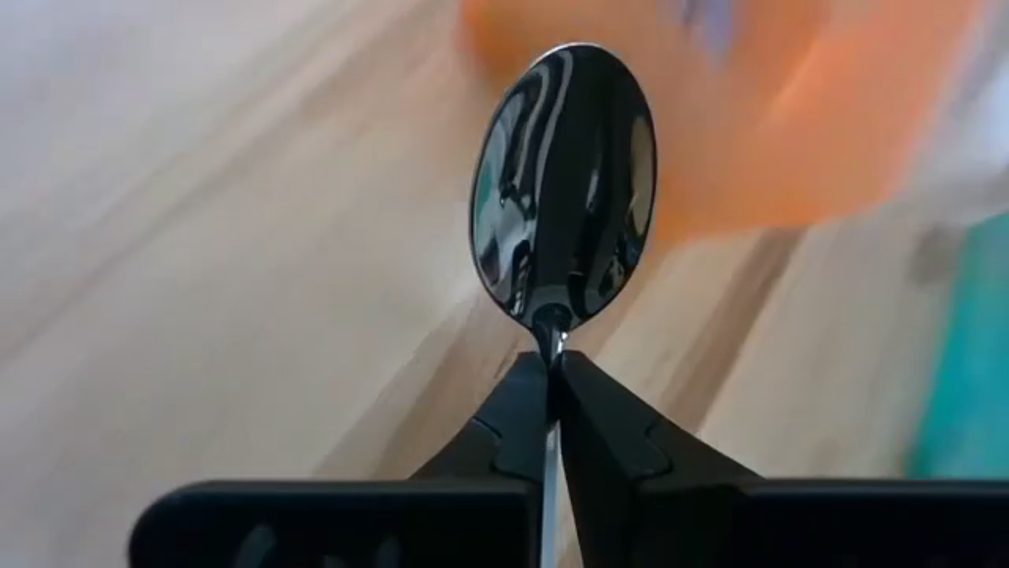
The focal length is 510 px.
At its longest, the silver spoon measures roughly 6.0 cm.
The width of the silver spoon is 3.9 cm.
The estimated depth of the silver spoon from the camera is 10.6 cm.
